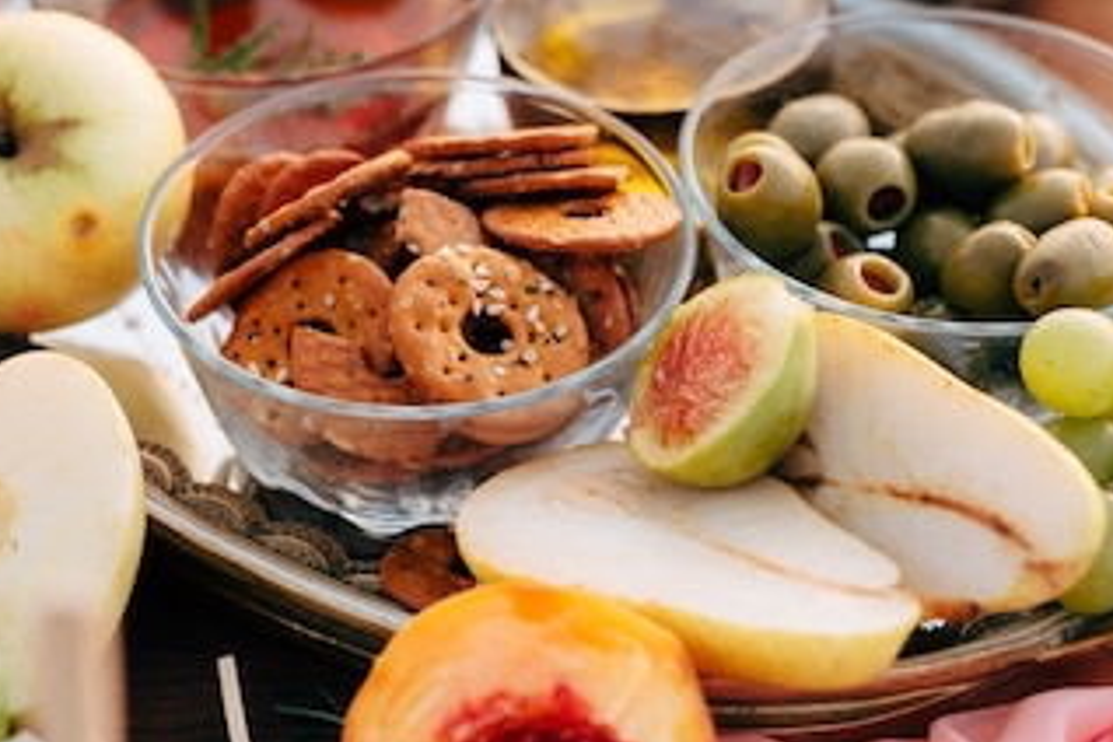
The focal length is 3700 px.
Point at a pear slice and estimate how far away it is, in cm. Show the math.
Pixel: (698, 565)
Endpoints: (467, 495), (908, 631)
Apparent size = √((908 − 467)² + (631 − 495)²) = 461 px
True size ≈ 9.0 cm
Depth = focal length × true size ÷ apparent size = 3700 × 9.0 ÷ 461 = 72.2 cm
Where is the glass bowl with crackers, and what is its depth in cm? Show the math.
Pixel: (414, 281)
Endpoints: (162, 323), (694, 232)
Apparent size = √((694 − 162)² + (323 − 232)²) = 540 px
True size ≈ 11.1 cm
Depth = focal length × true size ÷ apparent size = 3700 × 11.1 ÷ 540 = 76.1 cm
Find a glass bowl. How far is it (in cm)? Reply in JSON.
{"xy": [974, 71], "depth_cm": 86.1}
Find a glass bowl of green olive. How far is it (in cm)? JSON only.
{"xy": [960, 180], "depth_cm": 80.7}
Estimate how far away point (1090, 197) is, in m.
0.80
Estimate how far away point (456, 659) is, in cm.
69.8
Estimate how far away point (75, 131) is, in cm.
81.0
